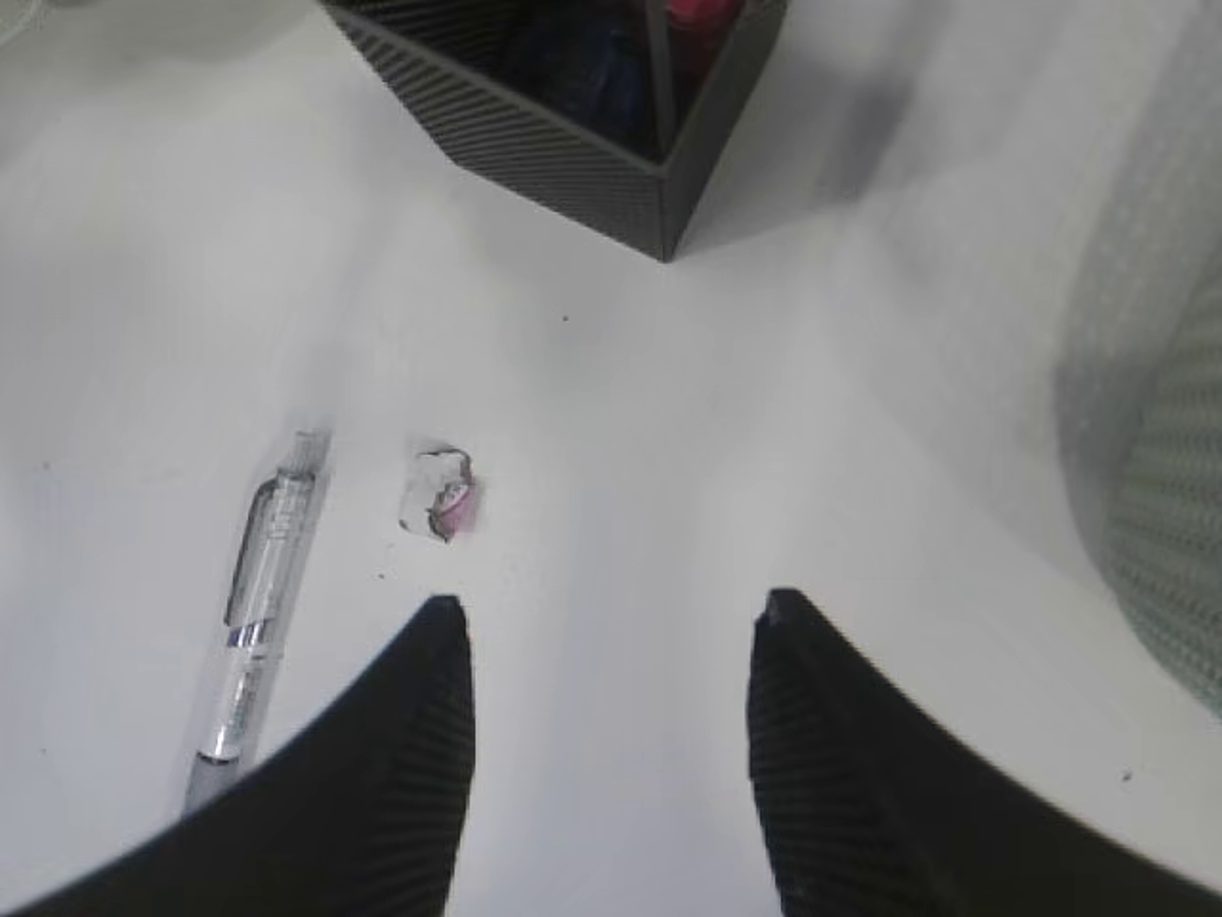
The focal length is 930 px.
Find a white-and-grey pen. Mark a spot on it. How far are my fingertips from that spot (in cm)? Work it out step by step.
Where the fingertips would meet: at (605, 618), depth ≈ 12.1 cm
White-and-grey pen: at (281, 507), depth ≈ 26.6 cm
Ahead = object depth − fingertip depth = 26.6 − 12.1 = 14.5 cm
Right of the fingertips ≈ -9.3 cm
Down from the fingertips ≈ -0.1 cm
Distance = √(ahead² + right² + down²) = √(14.5² + (-9.3)² + (-0.1)²) = 17.2 cm
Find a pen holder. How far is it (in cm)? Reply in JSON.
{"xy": [631, 199], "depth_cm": 20.4}
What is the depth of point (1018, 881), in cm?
6.2
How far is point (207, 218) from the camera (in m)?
0.28
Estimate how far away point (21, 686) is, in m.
0.28
